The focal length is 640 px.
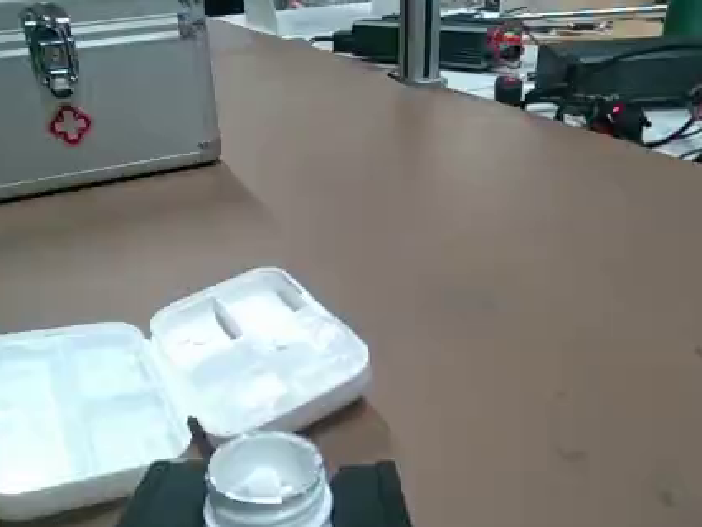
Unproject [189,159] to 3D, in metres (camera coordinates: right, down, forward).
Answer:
(-0.143, -0.092, 0.561)

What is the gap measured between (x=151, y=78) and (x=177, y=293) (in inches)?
9.23

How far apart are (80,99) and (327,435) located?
0.375m

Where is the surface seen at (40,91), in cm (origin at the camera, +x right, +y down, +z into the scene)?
(-24.0, -13.3, 48.4)

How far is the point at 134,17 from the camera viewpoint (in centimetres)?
49.7

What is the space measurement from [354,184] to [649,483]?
34.2 cm

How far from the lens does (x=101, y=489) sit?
8.42 inches

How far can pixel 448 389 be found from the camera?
0.284m

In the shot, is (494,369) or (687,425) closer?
(687,425)

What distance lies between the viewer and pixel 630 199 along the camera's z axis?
48.0 centimetres

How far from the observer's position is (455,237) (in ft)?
1.400

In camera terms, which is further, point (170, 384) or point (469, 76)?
point (469, 76)

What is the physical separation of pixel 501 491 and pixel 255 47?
1.111 m

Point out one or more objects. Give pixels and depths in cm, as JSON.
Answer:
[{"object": "white medicine bottle", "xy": [265, 526], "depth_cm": 11.6}, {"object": "white medicine box", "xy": [161, 385], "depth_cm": 26.6}]

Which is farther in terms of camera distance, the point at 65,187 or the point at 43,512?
the point at 65,187

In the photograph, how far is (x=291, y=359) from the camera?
10.63 inches

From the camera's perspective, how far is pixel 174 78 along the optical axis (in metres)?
0.528

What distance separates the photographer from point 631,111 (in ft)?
2.086
